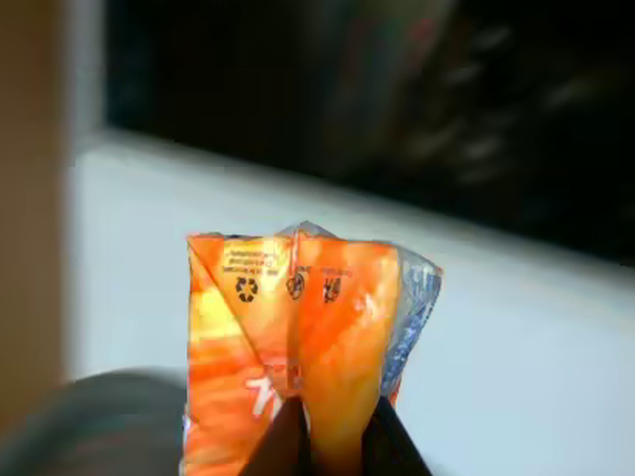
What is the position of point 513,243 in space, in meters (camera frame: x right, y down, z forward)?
(0.182, 0.005, 0.460)

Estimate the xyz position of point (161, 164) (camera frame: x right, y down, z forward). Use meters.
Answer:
(-0.167, -0.079, 0.544)

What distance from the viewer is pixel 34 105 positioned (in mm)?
530

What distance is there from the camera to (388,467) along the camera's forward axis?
0.066 metres

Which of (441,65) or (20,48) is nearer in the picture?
(441,65)

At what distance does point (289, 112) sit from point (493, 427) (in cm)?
39.0

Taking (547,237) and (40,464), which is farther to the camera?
(547,237)

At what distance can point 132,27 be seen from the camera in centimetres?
52.7

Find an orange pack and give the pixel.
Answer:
(291, 317)

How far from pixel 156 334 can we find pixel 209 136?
0.257 metres

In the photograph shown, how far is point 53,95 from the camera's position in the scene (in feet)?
1.784

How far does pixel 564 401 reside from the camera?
0.490 metres

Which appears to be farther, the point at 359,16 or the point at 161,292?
the point at 161,292

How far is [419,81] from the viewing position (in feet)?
1.484

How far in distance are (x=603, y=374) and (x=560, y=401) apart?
1.95 inches

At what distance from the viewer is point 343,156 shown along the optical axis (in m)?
0.495

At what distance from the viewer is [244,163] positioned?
1.729 ft

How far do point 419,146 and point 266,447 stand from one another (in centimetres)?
42.6
